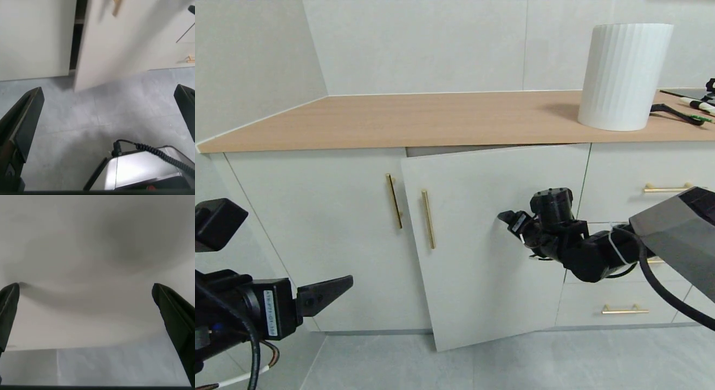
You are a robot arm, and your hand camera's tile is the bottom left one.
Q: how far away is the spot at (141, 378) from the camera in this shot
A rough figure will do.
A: 62 centimeters
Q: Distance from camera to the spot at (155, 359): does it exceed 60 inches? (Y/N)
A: N
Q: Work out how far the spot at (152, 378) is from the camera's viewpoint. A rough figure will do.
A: 60 centimeters
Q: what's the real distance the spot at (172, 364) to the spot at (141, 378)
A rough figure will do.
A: 12 centimeters
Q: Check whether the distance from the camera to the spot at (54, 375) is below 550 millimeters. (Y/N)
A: N
